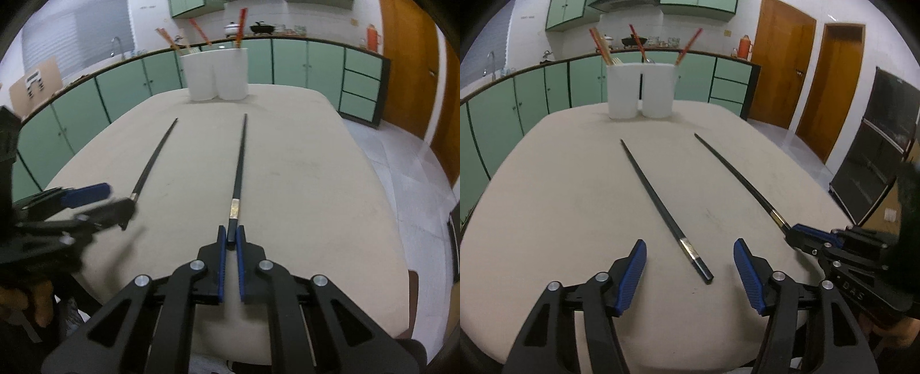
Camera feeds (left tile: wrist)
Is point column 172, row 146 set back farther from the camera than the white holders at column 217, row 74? nope
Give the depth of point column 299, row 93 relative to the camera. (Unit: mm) 378 mm
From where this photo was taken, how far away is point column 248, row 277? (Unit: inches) 3 in
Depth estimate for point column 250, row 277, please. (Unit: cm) 8 cm
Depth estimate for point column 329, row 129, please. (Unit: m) 0.23 m
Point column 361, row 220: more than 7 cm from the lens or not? yep
